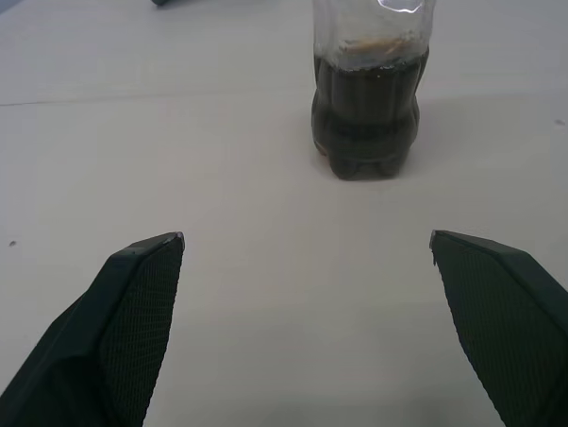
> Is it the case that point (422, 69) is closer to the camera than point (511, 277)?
no
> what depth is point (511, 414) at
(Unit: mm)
70 millimetres, roughly.
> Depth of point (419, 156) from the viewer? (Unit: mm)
230 millimetres, roughly.
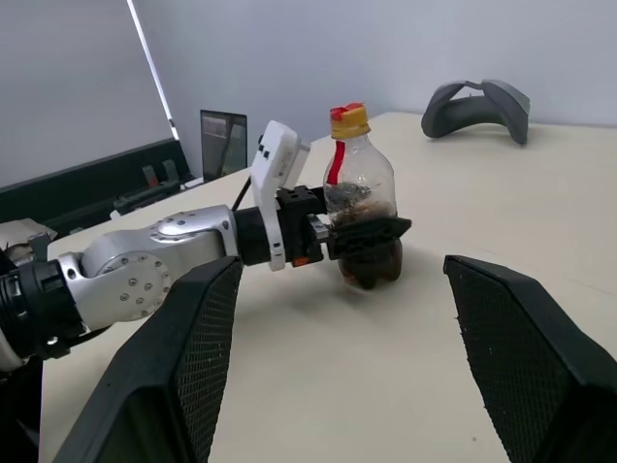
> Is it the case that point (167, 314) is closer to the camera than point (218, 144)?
yes
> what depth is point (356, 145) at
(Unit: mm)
299 millimetres, roughly.
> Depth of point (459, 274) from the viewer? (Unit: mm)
96 millimetres, roughly.
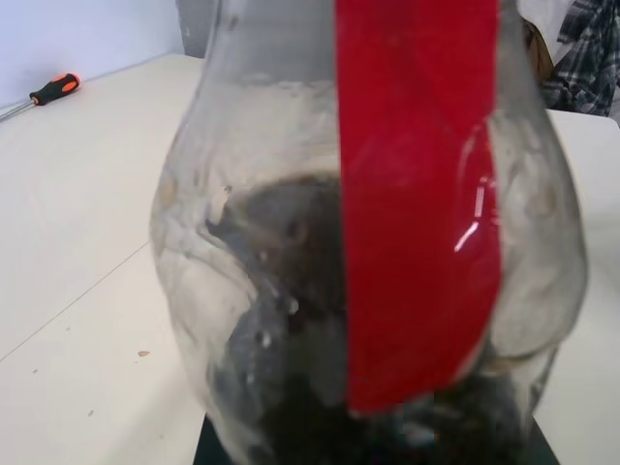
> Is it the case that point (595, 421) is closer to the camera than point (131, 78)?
yes
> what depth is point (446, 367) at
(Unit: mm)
98 millimetres, roughly.
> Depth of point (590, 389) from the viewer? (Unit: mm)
211 millimetres, roughly.
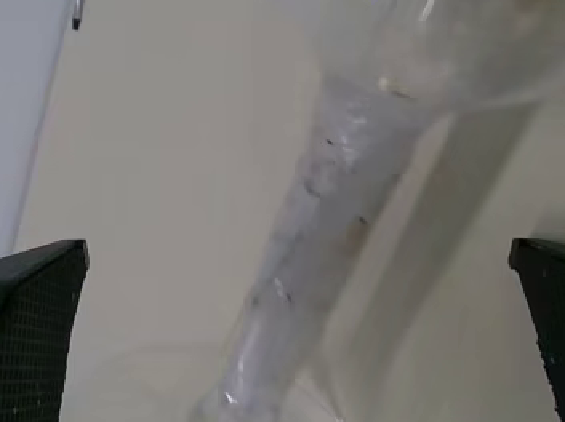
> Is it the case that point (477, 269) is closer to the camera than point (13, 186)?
yes
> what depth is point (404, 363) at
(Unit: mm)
132 millimetres, roughly.
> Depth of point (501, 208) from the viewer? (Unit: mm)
113 millimetres, roughly.
